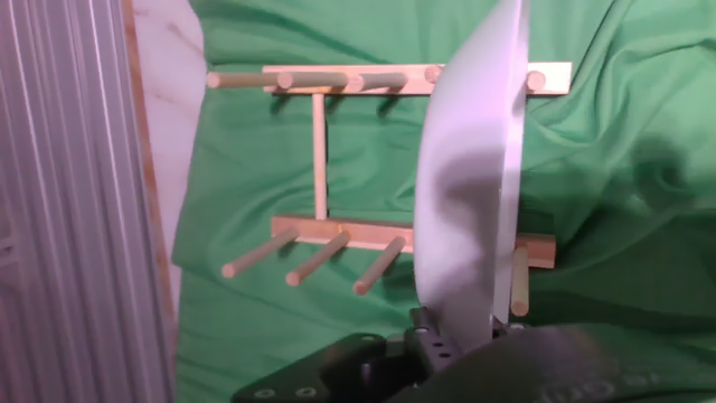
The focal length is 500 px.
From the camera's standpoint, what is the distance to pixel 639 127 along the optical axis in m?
0.32

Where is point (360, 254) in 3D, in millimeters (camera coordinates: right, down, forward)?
(-3, 40, 397)

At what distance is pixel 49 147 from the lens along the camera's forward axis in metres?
0.48

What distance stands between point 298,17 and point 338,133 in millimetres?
89

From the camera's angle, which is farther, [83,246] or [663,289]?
[83,246]

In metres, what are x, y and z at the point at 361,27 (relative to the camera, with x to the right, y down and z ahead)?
(-0.002, -0.125, 0.359)

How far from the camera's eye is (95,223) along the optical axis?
0.49m

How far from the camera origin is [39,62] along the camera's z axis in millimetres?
464

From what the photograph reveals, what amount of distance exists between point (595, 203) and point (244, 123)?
0.27m

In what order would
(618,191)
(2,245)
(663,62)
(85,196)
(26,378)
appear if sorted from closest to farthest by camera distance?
(663,62) → (618,191) → (85,196) → (2,245) → (26,378)

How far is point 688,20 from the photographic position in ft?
0.97

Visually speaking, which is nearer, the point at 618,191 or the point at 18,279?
the point at 618,191

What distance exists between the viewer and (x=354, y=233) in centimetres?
36.5

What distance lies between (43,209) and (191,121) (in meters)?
0.20

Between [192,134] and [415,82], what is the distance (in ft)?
0.68

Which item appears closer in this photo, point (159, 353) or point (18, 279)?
point (159, 353)

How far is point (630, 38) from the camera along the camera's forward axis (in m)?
0.31

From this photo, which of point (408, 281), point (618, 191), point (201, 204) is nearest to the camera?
point (618, 191)

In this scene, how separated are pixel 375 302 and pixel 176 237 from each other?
189 mm

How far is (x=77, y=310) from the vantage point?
52.3 cm

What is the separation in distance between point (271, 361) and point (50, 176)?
279 millimetres

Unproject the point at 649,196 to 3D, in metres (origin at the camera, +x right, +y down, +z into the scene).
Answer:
(0.181, -0.004, 0.324)

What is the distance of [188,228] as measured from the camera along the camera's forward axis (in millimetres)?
445
